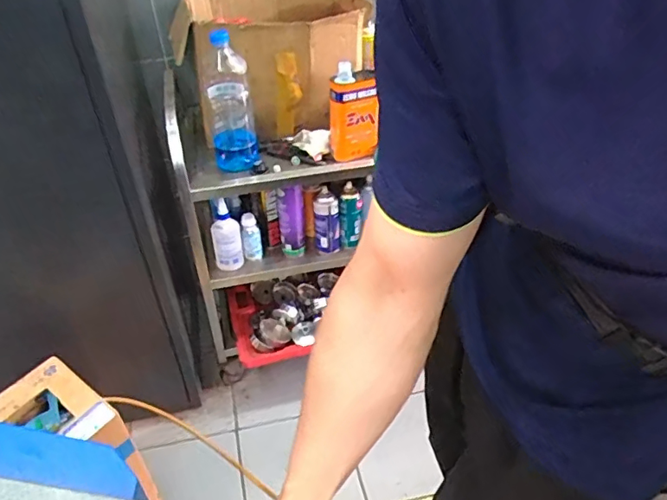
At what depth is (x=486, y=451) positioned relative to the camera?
0.660 metres

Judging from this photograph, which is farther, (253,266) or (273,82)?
(253,266)

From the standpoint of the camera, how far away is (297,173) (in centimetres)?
123.7

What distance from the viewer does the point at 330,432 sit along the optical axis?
1.543 ft

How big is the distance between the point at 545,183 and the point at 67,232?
1.265 m

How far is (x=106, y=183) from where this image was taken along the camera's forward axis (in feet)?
4.143

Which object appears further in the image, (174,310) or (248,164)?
(174,310)

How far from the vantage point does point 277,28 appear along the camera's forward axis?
1.136 meters

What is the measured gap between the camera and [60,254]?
1318 millimetres

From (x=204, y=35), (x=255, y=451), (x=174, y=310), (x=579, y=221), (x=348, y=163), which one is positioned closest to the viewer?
(x=579, y=221)

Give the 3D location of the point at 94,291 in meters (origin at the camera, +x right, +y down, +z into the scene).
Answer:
(-0.675, 0.116, 1.458)

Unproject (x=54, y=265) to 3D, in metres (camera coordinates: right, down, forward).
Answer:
(-0.720, 0.039, 1.325)

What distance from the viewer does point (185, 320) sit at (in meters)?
1.698

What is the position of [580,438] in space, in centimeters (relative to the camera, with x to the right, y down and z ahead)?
(25.1, 19.2, 55.7)

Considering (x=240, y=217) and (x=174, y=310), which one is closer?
(x=240, y=217)

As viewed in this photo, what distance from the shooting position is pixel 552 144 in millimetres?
271

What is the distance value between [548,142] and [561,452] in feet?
1.344

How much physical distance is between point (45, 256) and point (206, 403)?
2.064 feet

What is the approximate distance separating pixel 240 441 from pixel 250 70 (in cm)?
102.2

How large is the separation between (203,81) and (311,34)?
0.858ft

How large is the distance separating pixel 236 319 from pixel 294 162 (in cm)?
59.5

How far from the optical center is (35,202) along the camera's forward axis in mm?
1171

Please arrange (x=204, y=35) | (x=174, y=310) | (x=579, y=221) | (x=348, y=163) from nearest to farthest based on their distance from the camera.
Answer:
(x=579, y=221) < (x=204, y=35) < (x=348, y=163) < (x=174, y=310)
